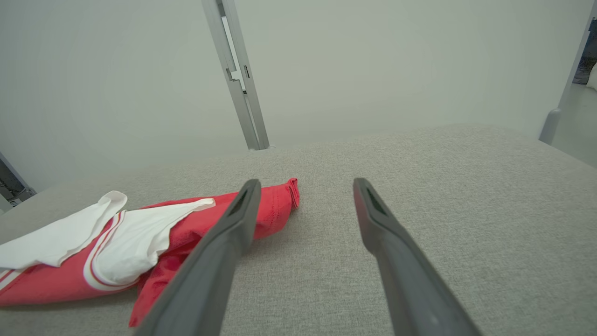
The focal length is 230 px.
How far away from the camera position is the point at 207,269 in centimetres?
6.7

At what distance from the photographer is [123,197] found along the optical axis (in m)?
0.311

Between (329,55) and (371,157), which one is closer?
(371,157)

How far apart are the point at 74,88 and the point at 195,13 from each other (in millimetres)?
471

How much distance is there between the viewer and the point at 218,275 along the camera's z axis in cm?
6.8

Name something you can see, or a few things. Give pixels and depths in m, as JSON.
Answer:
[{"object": "garment", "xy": [117, 252], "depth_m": 0.192}]

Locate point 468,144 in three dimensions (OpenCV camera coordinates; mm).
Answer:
(264, -37, 354)

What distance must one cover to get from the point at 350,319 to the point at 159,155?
0.845 m

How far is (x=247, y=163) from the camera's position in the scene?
40.9 cm

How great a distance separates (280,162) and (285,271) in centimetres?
20.8

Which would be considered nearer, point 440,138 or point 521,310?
point 521,310

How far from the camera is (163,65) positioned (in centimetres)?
65.6

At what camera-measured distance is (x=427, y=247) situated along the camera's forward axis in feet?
0.685

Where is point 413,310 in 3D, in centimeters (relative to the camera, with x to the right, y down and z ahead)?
(2.8, 3.5, 5.5)

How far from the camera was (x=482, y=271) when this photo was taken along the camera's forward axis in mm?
182

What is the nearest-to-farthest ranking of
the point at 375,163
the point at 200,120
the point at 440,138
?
1. the point at 375,163
2. the point at 440,138
3. the point at 200,120

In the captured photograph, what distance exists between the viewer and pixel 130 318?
0.191 m

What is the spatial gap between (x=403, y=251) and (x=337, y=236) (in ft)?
0.566
